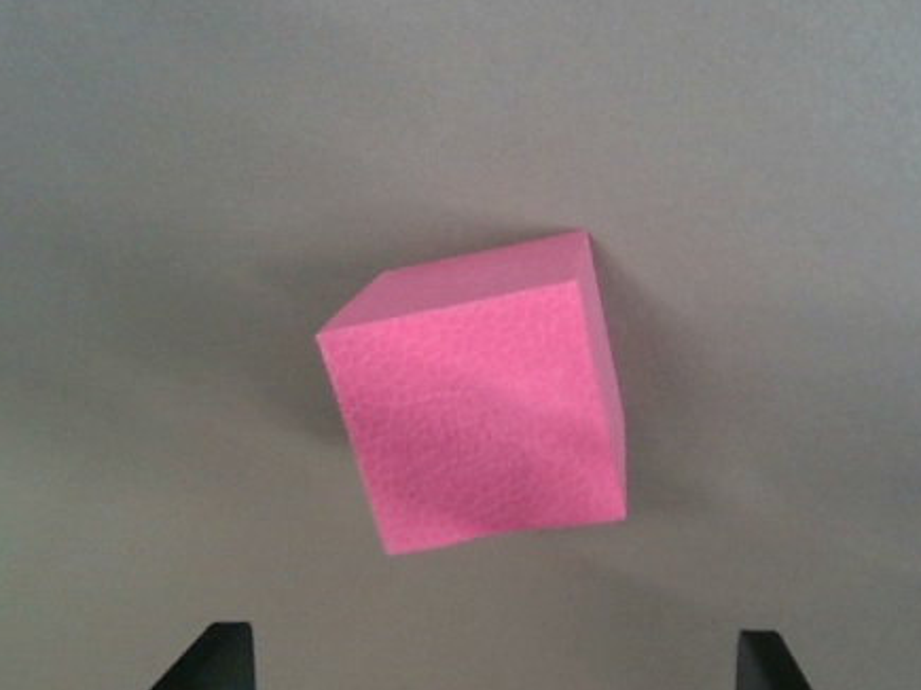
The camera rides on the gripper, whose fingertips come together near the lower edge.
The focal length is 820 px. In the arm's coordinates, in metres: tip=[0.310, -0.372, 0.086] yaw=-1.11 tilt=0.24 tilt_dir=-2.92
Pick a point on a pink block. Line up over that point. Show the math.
Pink block: pixel (468, 362)
Going straight down, the gripper lands at: (532, 463)
Gap right in the picture ≈ -0.008 m
Gap up in the picture ≈ 0.053 m
Picture right, in the arm's axes = (cos(yaw), sin(yaw)) = (cos(-1.11), sin(-1.11)) = (0.445, -0.896)
Picture up, in the arm's axes = (-sin(yaw), cos(yaw)) = (0.896, 0.445)
Move = gap right × picture right + gap up × picture up = -0.008 × (0.445, -0.896) + 0.053 × (0.896, 0.445) = (0.044, 0.031) m
Goal = tip + move = (0.310, -0.372) + (0.044, 0.031) = (0.354, -0.341) m
Length of the move = √(0.044² + 0.031²) = 0.054 m
Lined up before the move (within 0.02 m)? 0.054 ≥ 0.02, so no
